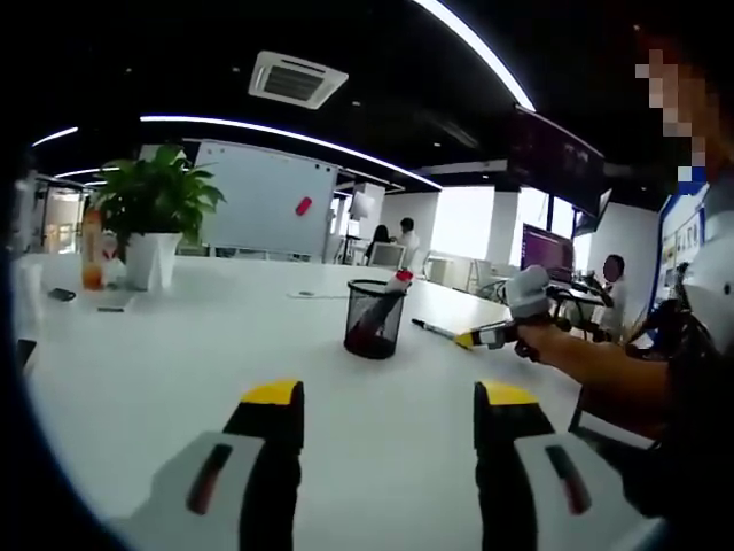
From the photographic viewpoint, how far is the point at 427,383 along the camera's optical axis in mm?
287

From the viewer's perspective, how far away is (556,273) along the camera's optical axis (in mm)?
876

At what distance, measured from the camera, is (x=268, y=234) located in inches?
50.29

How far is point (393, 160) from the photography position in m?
4.727

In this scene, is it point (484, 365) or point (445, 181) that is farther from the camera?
point (445, 181)

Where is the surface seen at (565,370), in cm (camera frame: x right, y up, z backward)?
(27.2, -13.5, -26.3)

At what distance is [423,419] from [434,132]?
3950 mm

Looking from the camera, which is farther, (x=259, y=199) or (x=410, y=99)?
(x=410, y=99)

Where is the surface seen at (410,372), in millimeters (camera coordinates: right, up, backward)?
(38, -128, -314)

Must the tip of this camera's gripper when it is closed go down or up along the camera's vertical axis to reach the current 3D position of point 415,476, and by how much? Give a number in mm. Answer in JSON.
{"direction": "down", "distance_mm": 104}

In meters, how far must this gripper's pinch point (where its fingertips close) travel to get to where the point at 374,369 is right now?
0.198

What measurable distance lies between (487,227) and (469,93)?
294.9 cm

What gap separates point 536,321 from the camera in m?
0.318

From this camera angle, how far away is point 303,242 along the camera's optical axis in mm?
1409

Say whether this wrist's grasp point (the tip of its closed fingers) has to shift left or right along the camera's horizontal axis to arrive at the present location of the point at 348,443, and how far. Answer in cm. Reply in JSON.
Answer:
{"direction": "left", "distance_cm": 2.7}

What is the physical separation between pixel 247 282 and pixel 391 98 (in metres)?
2.965

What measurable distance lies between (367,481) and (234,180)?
1427 millimetres

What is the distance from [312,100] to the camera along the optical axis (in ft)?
7.225

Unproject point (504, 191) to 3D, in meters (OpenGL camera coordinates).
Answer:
(2.517, 1.812, -4.319)

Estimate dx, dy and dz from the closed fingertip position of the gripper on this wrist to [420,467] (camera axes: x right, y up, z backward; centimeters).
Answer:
(3.4, -10.3, -2.7)

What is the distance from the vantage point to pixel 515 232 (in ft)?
13.592

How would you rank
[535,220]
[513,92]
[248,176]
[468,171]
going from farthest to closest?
[468,171], [535,220], [513,92], [248,176]

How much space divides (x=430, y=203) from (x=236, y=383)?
18.350 feet

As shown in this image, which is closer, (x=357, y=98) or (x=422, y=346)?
(x=422, y=346)

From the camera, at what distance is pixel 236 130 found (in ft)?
10.216

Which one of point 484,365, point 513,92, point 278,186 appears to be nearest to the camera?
point 484,365

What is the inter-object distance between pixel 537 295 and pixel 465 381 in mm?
170
